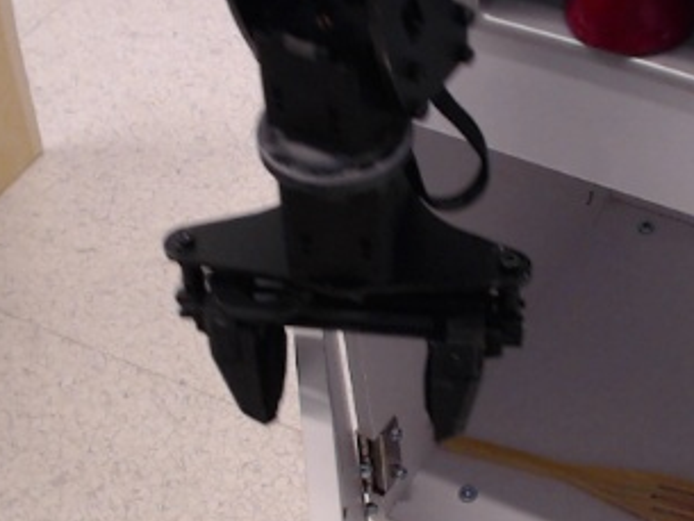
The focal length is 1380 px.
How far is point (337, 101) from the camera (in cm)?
32.6
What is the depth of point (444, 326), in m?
0.39
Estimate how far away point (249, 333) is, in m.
0.39
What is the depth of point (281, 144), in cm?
34.7
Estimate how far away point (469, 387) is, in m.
0.40
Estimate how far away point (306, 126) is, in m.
0.34
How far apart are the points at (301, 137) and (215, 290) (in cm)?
7.0
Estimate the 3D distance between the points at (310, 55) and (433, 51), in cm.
3.1
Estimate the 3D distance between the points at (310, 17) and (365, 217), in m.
0.06
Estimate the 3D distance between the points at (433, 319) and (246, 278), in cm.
5.5
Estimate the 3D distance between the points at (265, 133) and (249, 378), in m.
0.09
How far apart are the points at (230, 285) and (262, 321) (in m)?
0.02
